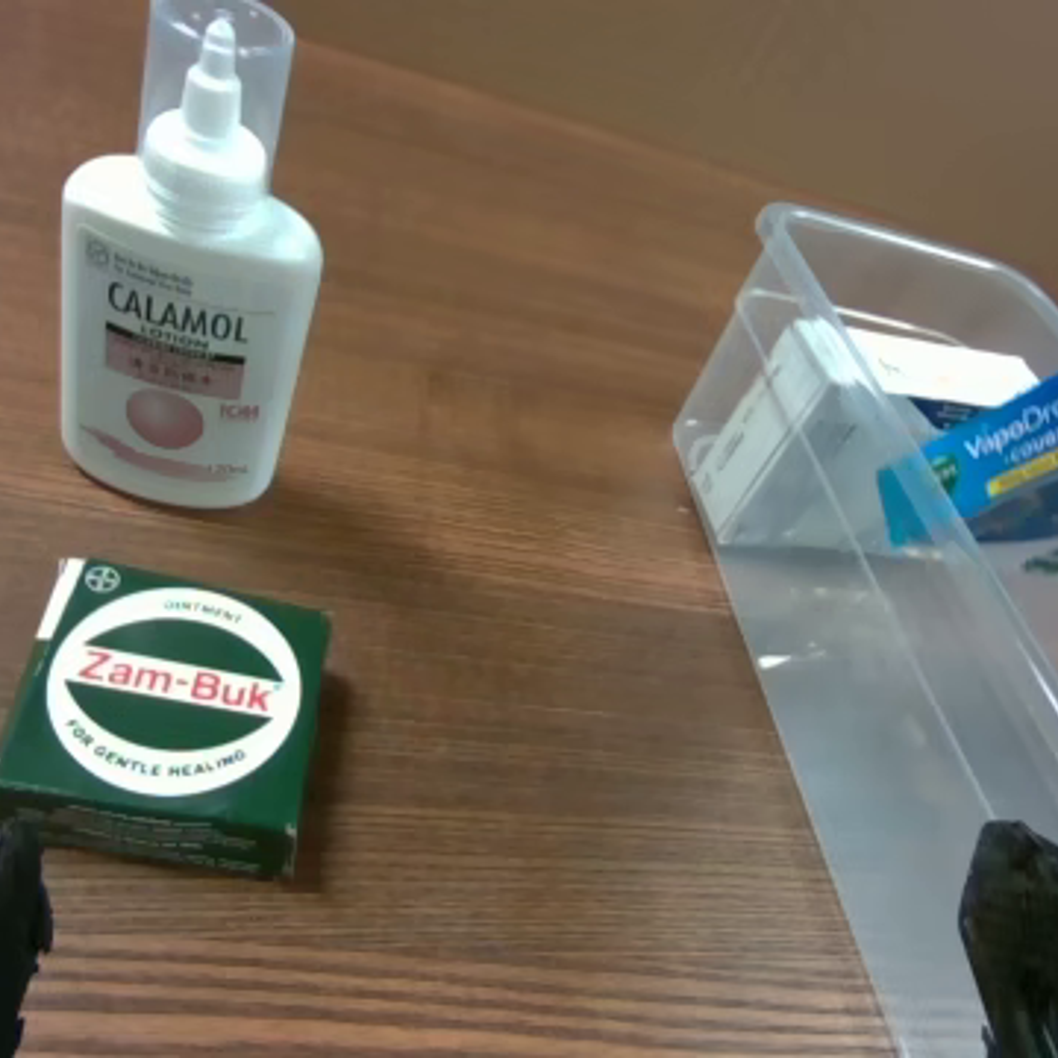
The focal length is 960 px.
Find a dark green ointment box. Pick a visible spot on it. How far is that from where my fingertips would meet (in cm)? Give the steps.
Where the fingertips would meet: pixel (501, 868), depth ≈ 9.5 cm
Dark green ointment box: pixel (151, 759), depth ≈ 20.5 cm
Forward = object depth - fingertip depth = 20.5 - 9.5 = 11.0 cm
Right of the fingertips ≈ -7.7 cm
Down from the fingertips ≈ 1.6 cm
Straight-line distance = sqrt(forward^2 + right^2 + down^2) = sqrt(11.0^2 + (-7.7)^2 + 1.6^2) = 13.5 cm
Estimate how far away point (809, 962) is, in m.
0.256
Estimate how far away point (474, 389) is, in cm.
37.5
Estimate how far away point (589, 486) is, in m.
0.359
